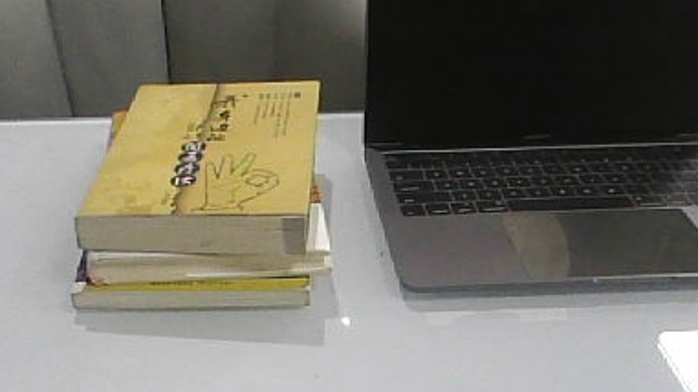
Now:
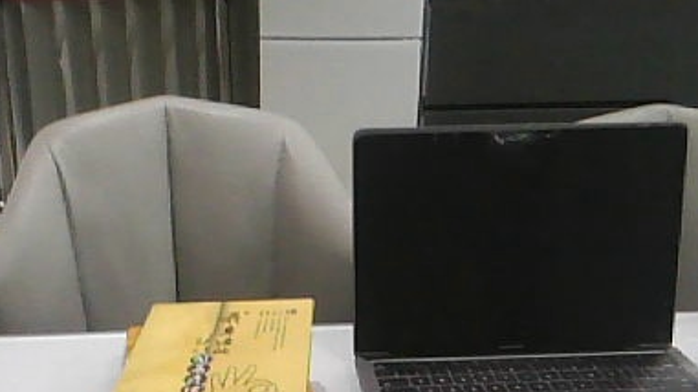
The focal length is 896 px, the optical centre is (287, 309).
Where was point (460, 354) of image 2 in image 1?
[480, 145]
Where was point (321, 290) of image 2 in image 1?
[329, 74]
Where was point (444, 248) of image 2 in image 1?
[469, 21]
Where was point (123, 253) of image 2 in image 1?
[108, 32]
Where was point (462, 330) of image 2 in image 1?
[484, 118]
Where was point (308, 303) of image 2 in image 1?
[314, 85]
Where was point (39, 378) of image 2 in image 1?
[17, 167]
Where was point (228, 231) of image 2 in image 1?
[224, 8]
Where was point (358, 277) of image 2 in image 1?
[370, 55]
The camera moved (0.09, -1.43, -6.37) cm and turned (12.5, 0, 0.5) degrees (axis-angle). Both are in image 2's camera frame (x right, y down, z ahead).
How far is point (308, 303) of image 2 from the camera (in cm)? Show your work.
Match in image 1: (314, 85)
Lens distortion: small
Corrected for the turn = (314, 85) rotated by (-12.5, 0, -0.5) degrees = (312, 285)
Parallax in y = 285 − 303 = -18 px
Pixels from centre = 285 − 309 = -24 px
Depth = (focal length × move down − pixels from centre × move ahead) ÷ parallax = (896 × (-1.43) − (-24) × (-6.37)) ÷ (-18) = (-1281.28 − 152.88) ÷ (-18) = -1434.16 ÷ (-18) = 79.7 cm
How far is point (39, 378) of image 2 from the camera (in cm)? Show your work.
Match in image 1: (17, 167)
Lens distortion: small
Corrected for the turn = (17, 167) rotated by (-12.5, 0, -0.5) degrees = (19, 366)
Parallax in x = 19 − 39 = -20 px
Pixels from centre = 19 − 287 = -268 px
Depth = (focal length × move right − pixels from centre × move ahead) ÷ parallax = (896 × 0.09 − (-268) × (-6.37)) ÷ (-20) = (80.64 − 1707.16) ÷ (-20) = -1626.52 ÷ (-20) = 81.3 cm
